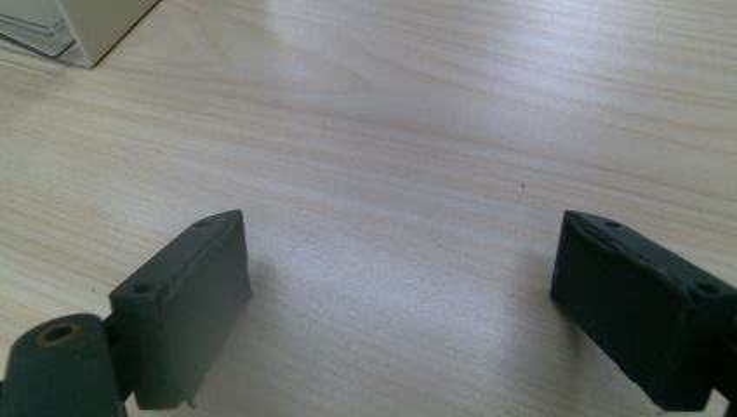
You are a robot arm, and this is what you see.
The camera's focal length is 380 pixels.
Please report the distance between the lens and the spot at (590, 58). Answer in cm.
I'd estimate 17.9 centimeters.
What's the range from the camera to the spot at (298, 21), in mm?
It's 197 millimeters away.
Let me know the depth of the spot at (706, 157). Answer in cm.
Approximately 15.0 centimeters.
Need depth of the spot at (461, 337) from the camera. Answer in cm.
Around 11.9 centimeters.
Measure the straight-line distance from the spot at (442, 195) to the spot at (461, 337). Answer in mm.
roughly 52 millimeters
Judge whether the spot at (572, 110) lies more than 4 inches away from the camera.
Yes
